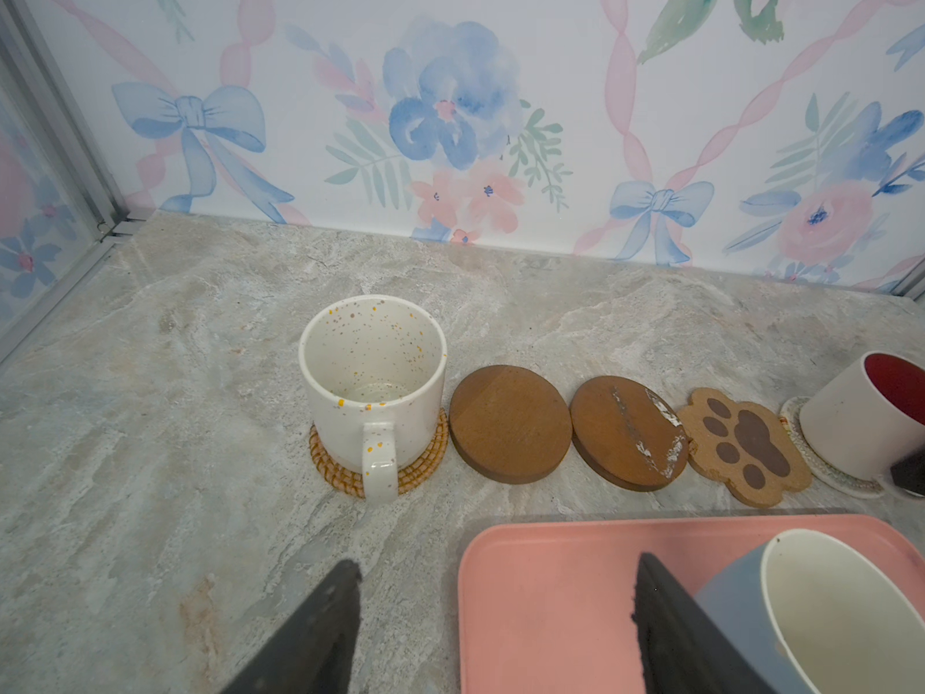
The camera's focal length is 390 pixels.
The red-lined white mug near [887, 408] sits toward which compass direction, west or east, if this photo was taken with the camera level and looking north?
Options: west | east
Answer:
east
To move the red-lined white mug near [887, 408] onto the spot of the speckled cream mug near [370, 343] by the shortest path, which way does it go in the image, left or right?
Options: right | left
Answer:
left
